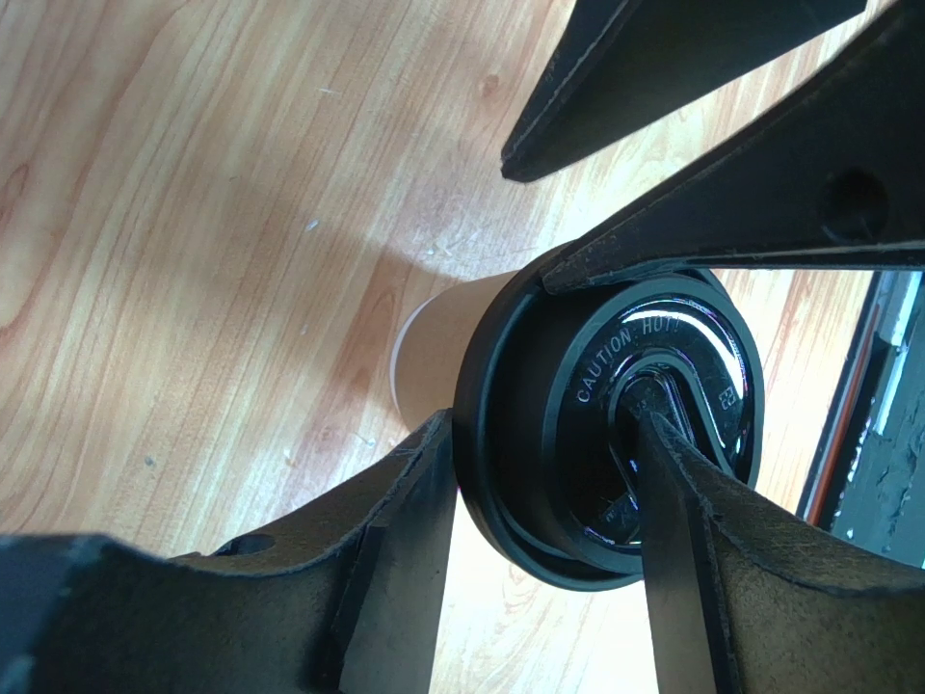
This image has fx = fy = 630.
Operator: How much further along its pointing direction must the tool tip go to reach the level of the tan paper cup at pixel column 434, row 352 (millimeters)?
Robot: 35 millimeters.
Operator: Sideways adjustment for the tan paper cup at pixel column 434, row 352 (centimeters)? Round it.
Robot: Close to 3 centimeters to the left.
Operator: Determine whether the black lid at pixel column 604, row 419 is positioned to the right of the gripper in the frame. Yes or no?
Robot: yes
